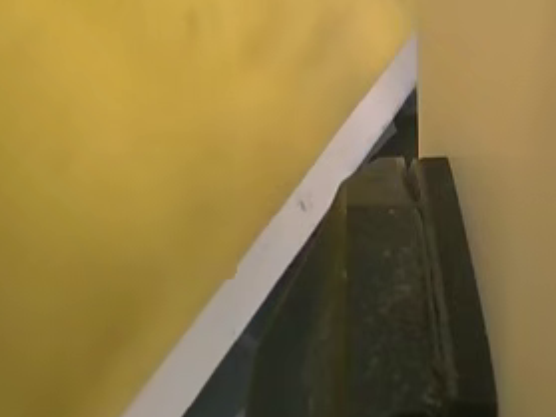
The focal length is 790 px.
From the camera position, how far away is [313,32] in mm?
260

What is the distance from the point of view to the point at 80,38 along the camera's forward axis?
0.176 m

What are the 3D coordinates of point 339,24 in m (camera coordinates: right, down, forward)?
(0.022, -0.065, 0.276)

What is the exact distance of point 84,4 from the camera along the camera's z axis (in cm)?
17.9

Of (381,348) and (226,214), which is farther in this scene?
(226,214)

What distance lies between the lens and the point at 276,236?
0.220 meters

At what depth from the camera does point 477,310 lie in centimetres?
6.3

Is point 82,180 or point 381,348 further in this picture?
point 82,180

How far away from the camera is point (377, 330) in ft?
0.203

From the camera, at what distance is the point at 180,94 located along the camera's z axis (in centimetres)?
19.9

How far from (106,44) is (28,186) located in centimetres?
4.2

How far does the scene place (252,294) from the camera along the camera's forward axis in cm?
20.6

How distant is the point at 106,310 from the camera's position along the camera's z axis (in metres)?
0.168

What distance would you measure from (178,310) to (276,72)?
0.085m

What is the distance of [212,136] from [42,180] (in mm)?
55

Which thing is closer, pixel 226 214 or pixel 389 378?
pixel 389 378

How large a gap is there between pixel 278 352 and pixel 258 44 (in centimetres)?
17.8

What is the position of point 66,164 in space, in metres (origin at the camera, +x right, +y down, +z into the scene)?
(-0.043, -0.009, 0.167)

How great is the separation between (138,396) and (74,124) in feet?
0.190

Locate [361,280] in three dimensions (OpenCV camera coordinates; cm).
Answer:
(0.7, 0.6, 6.6)
